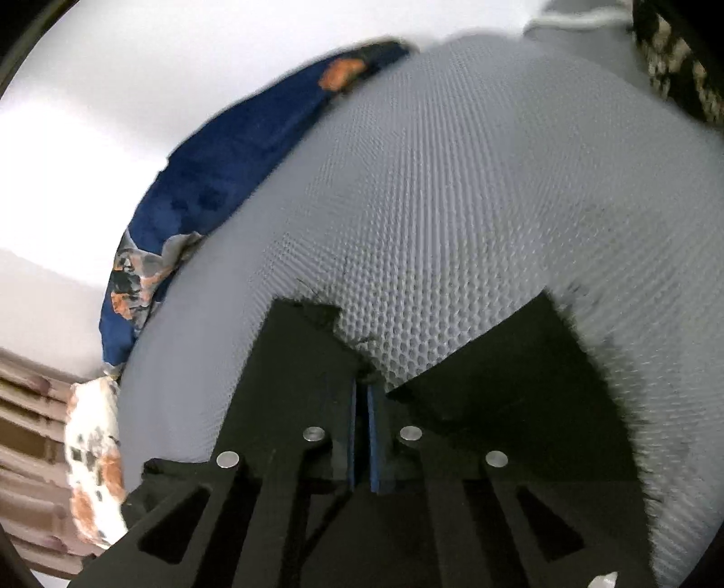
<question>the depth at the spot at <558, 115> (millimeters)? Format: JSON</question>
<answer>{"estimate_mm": 126}</answer>
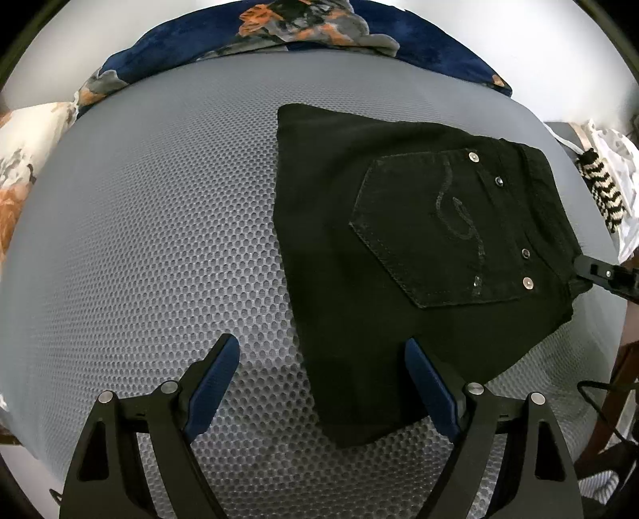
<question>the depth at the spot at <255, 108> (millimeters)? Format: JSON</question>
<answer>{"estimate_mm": 228}</answer>
